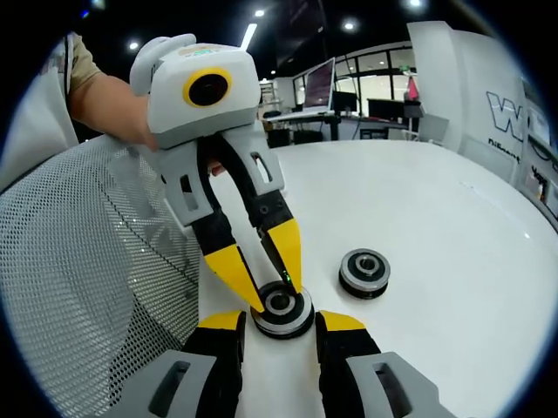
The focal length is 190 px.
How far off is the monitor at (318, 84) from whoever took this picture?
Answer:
Its depth is about 63.1 cm.
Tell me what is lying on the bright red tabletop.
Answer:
The tabletop is white, with small round wheel-like parts on it
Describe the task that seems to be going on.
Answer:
Picking up or placing small round parts
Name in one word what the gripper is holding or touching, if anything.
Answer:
Wheel
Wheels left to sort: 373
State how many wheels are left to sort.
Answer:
373 wheels
